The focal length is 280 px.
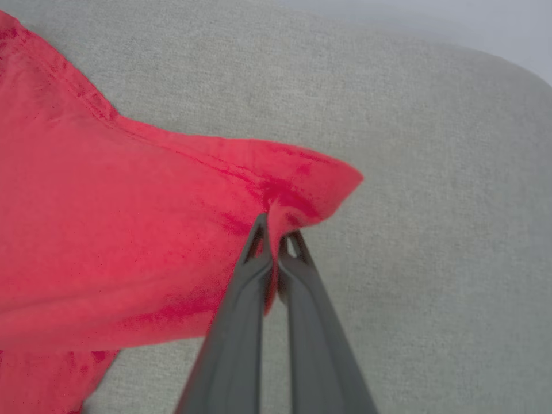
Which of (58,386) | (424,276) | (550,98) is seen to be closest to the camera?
(58,386)

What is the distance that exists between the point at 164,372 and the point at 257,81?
23.0 centimetres

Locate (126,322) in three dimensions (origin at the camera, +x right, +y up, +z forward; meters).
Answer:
(-0.099, -0.076, 0.182)

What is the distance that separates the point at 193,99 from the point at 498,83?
301mm

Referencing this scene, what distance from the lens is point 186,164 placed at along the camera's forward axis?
0.667ft

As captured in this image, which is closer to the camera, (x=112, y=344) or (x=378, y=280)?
(x=112, y=344)

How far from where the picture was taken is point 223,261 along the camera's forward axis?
0.19m

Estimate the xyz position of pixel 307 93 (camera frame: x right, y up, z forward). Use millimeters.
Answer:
(27, 97, 238)

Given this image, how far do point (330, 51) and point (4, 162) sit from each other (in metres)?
0.28

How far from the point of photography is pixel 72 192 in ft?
0.63

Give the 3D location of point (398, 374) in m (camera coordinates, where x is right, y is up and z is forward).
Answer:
(0.090, -0.122, 0.204)

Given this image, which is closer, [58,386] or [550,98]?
[58,386]

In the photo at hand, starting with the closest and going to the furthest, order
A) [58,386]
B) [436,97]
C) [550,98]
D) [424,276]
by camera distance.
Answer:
[58,386]
[424,276]
[436,97]
[550,98]

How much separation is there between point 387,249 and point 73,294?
224 millimetres

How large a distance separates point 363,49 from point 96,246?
0.920 ft

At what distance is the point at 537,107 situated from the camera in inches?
11.14

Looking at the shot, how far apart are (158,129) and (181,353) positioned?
16.1 cm

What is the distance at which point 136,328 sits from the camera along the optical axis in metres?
0.18

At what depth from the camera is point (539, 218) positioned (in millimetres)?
248

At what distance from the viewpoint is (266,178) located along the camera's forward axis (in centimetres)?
19.2

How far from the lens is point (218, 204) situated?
0.651 ft

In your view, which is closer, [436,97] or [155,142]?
[155,142]

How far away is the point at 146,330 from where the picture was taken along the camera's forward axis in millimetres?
184
